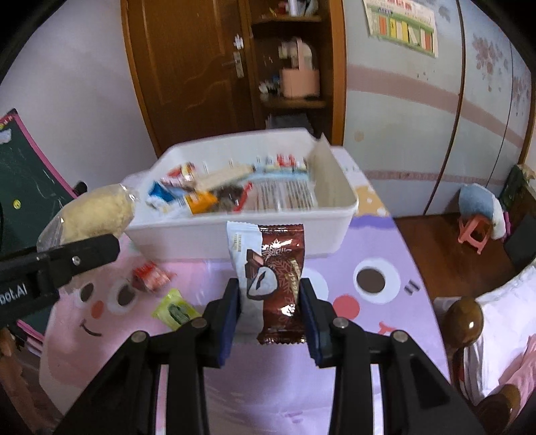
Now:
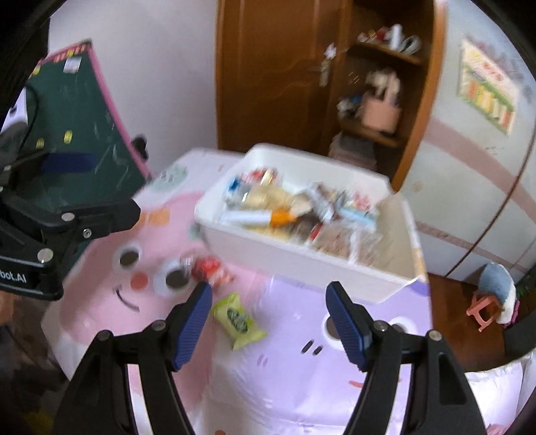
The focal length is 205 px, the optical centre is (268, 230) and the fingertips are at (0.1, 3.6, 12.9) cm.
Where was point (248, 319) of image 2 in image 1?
[189, 309]
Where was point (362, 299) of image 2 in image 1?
[314, 253]
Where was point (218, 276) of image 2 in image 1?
[154, 278]
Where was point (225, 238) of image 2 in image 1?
[148, 236]
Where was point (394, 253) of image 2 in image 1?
[335, 194]
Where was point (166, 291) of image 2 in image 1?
[119, 310]
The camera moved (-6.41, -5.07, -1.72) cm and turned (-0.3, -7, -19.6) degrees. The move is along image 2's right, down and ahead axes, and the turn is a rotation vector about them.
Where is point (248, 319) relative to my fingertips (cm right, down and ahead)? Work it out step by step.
Same point in image 1: (189, 309)
Lens distortion: too large to triangulate
Depth ≈ 23.8 cm
Right of the camera ≈ -2.5 cm
Down from the camera ≈ 11.1 cm
From the fingertips = (right, down, depth) - fingertips = (-2.5, 11.1, 23.8) - (0.1, 3.6, 12.9) = (-2.6, 7.5, 10.9) cm
Would the fingertips close on that exact spot? no
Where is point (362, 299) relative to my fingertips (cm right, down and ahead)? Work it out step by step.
Same point in image 1: (314, 253)
Lens distortion: too large to triangulate
Depth ≈ 26.7 cm
Right of the camera ≈ 13.8 cm
Down from the camera ≈ 10.1 cm
From the fingertips = (right, down, depth) - fingertips = (13.8, 10.1, 26.7) - (0.1, 3.6, 12.9) = (13.7, 6.5, 13.8) cm
Would the fingertips close on that exact spot? no
